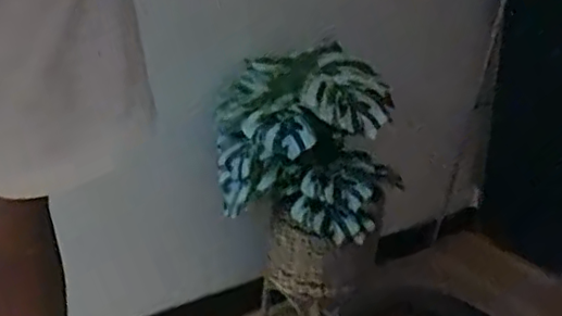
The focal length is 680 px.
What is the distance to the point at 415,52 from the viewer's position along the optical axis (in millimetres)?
1249

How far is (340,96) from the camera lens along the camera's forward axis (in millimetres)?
1127

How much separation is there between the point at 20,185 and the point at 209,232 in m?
1.12

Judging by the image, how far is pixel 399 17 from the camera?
4.123 ft

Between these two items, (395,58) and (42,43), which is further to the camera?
(395,58)

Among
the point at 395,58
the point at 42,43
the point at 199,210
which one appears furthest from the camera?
the point at 199,210

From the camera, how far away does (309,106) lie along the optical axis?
114.6 cm

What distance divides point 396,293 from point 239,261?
0.33 m

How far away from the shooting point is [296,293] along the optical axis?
4.447 ft

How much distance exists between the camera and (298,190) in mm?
1207

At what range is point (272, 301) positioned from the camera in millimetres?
1454

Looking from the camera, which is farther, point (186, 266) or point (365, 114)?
point (186, 266)

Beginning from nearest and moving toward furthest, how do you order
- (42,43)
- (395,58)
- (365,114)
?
(42,43)
(365,114)
(395,58)

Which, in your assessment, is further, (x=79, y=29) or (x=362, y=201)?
(x=362, y=201)

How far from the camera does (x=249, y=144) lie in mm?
1198

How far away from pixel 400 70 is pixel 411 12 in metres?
0.11

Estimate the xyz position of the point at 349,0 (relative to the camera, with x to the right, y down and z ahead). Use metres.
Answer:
(0.130, -0.298, 1.309)

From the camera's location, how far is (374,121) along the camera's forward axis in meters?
1.11

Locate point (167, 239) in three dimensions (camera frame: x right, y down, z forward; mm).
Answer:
(-238, 172, 1444)

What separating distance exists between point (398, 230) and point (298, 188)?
10.13 inches

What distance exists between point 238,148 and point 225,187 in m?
0.09

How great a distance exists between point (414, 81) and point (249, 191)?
36.9 centimetres

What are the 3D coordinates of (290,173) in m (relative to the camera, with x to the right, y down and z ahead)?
(0.018, 0.027, 1.214)
